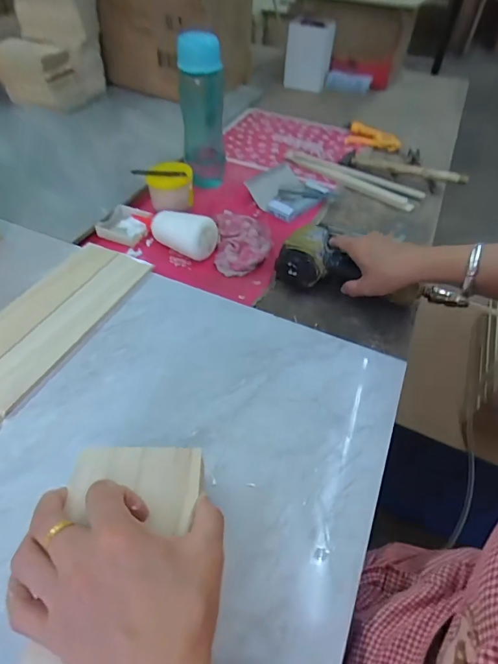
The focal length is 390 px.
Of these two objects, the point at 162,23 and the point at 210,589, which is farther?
the point at 162,23

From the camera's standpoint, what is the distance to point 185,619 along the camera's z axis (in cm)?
20.6

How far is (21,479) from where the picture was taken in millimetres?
359

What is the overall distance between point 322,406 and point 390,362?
11.1 centimetres

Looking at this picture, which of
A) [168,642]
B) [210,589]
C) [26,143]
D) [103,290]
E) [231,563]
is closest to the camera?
[168,642]

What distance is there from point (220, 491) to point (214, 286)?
0.992 ft

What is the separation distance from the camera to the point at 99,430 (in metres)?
0.40

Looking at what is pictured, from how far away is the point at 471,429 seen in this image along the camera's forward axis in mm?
702

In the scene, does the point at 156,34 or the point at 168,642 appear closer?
the point at 168,642

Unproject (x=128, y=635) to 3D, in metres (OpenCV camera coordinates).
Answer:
(-0.062, 0.157, 0.200)

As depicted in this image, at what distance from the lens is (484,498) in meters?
0.79

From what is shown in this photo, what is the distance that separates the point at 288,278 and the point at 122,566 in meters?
0.40

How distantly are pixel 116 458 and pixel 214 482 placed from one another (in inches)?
3.98

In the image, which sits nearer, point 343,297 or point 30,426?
point 30,426

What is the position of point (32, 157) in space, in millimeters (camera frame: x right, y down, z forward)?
(-414, -332, 739)

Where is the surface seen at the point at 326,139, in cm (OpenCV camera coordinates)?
(18.4, -45.7, 91.9)

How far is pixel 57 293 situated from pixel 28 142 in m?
0.44

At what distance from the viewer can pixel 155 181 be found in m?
0.66

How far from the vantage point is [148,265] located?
1.815ft

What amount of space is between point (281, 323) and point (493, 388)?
1.336 ft

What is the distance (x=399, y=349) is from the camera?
0.50 meters

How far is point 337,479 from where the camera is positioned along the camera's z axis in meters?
0.38

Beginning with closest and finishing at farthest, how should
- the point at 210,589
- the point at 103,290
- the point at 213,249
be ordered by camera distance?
1. the point at 210,589
2. the point at 103,290
3. the point at 213,249
